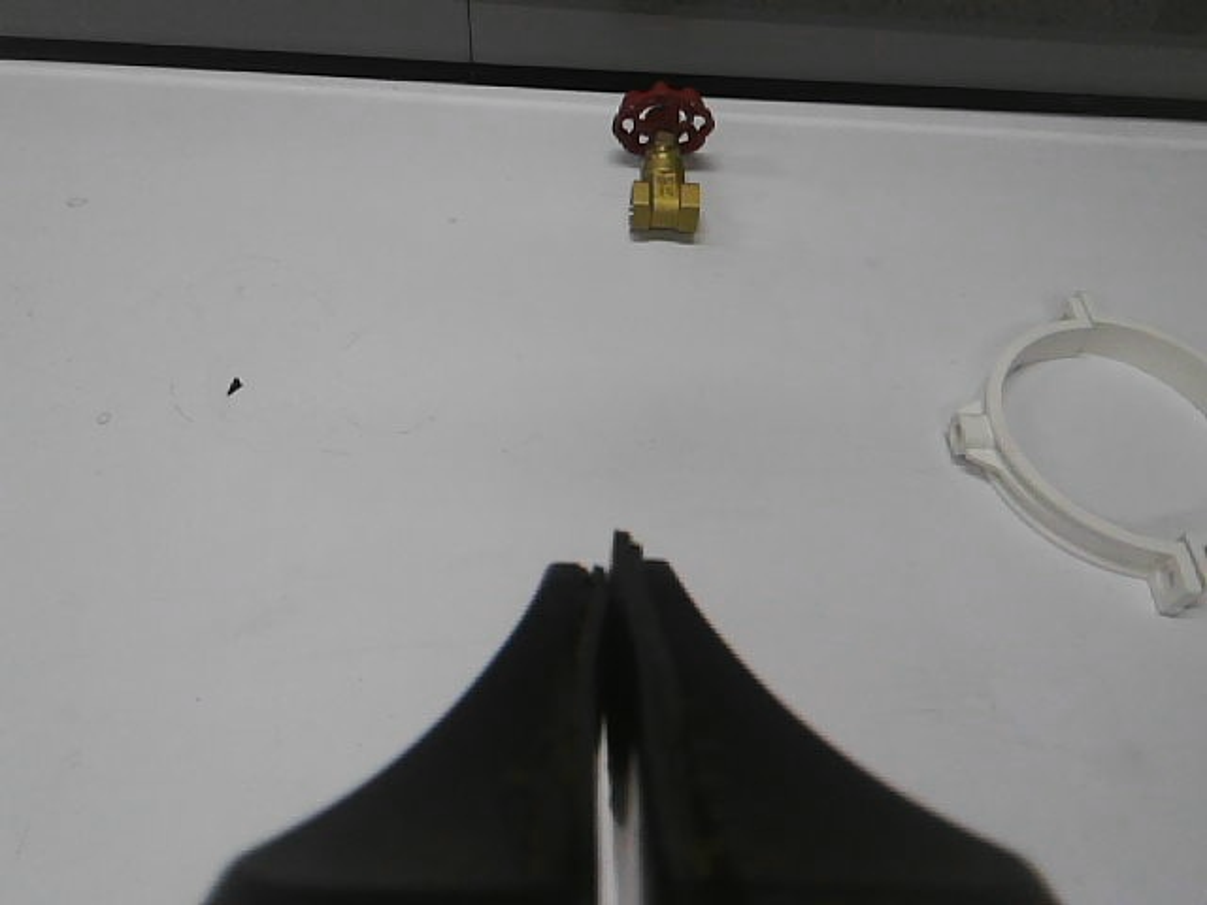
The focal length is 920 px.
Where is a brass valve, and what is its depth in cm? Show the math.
Position in the image: (661, 123)
Edge pixels: (659, 228), (665, 83)
Size in pixels = sqrt((665 - 659)^2 + (228 - 83)^2) = 145 px
Physical size: about 7.4 cm
Depth = focal length * physical size / size in pixels = 920 * 7.4 / 145 = 47.0 cm
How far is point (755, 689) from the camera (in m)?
0.088
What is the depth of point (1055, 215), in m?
0.499
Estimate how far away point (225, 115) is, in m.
0.507
